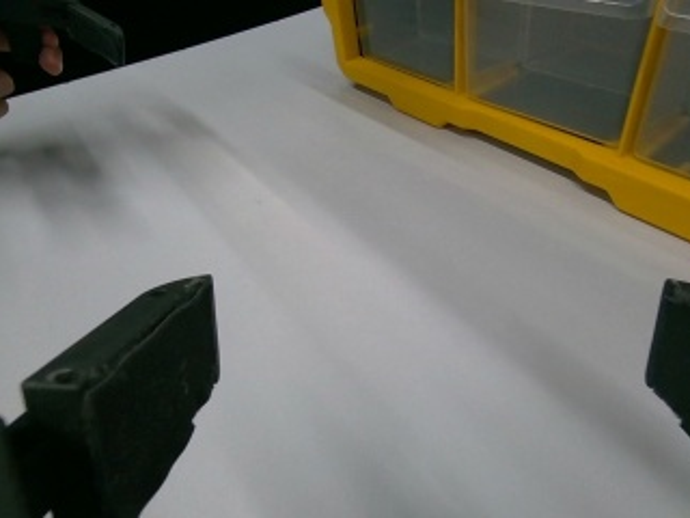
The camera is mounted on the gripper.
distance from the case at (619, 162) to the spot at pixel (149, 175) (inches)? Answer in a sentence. A straight line from the case at (619, 162) to the spot at pixel (149, 175) would be 11.9 inches long.
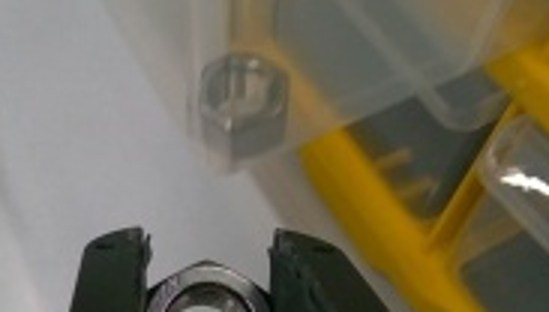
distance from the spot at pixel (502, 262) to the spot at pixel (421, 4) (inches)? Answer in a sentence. A straight line from the spot at pixel (502, 262) to the spot at pixel (421, 4) would be 4.5 inches long.
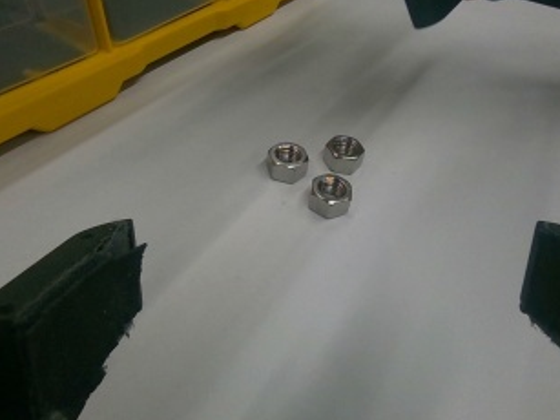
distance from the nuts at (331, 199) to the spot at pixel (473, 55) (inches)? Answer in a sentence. A straight line from the nuts at (331, 199) to the spot at pixel (473, 55) would be 9.6 inches long.
